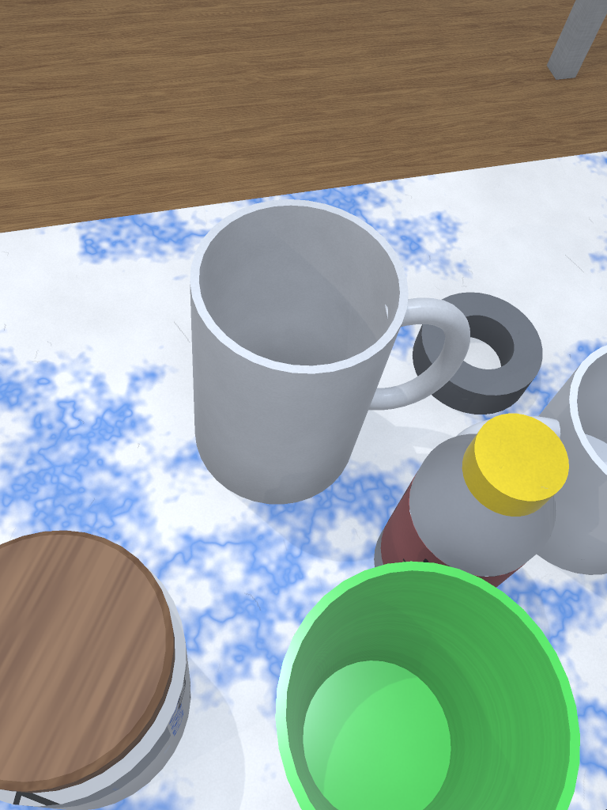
From the camera's point of view, is the mug located at (299, 315) more than 0.7 meters away?
Answer: no
I want the depth gap: how far behind the bottle located at (480, 501) is the spot at (496, 407) (meters)?
Answer: 0.128
Determine the distance from the spot at (345, 678) to the cup located at (425, 698). Report lengths in meters.
Answer: 0.032
Check the photo: how much farther is the spot at (442, 85) than the spot at (118, 535) (meters)?
Answer: 1.397
Which one is deeper in the image, the spot at (241, 176) or the cup located at (425, 698)?
Answer: spot at (241, 176)
